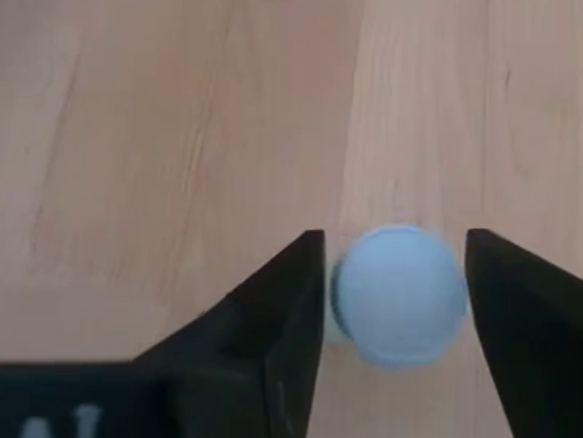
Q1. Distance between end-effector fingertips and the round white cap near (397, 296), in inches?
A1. about 0.7 inches

